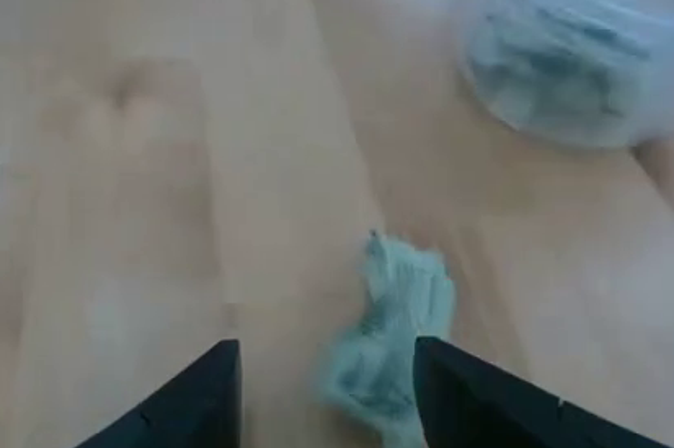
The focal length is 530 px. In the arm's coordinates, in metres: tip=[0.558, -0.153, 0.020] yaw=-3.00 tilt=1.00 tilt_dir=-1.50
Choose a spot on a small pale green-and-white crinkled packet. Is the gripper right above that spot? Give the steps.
Small pale green-and-white crinkled packet: pixel (390, 339)
Going straight down, the gripper lands at: (314, 378)
Gap right in the image ≈ 0.015 m
Gap up in the image ≈ 0.007 m
Image right, in the arm's axes = (cos(yaw), sin(yaw)) = (cos(-3.00), sin(-3.00)) = (-0.990, -0.141)
Image up, in the arm's axes = (-sin(yaw), cos(yaw)) = (0.141, -0.990)
Move = gap right · image right + gap up · image up = 0.015 · (-0.990, -0.141) + 0.007 · (0.141, -0.990) = (-0.014, -0.009) m
Goal = tip + move = (0.558, -0.153) + (-0.014, -0.009) = (0.544, -0.162) m
Length of the move = √((-0.014)² + (-0.009)²) = 0.017 m
Lined up (within 0.02 m)? 0.017 < 0.02, so yes
